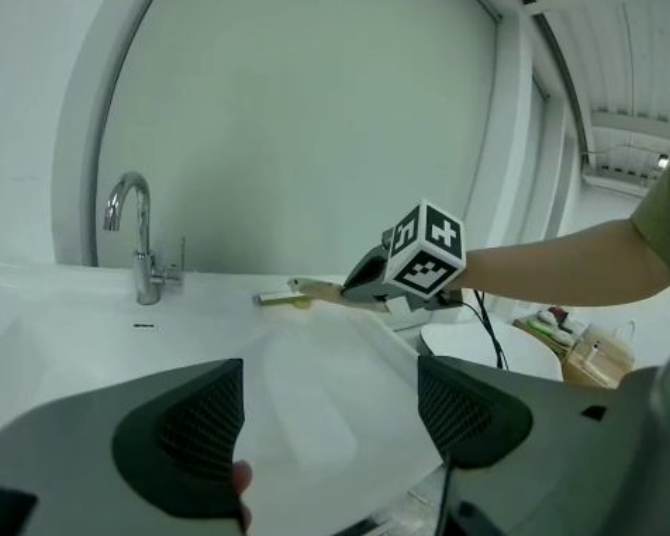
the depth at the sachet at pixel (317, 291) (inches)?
12.7 inches

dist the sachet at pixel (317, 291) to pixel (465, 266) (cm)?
20.7 centimetres

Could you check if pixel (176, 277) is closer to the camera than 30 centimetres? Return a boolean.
false

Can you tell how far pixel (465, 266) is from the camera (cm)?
20.0 centimetres

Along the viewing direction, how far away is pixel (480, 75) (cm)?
70.6 centimetres

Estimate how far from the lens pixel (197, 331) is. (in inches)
15.0 inches

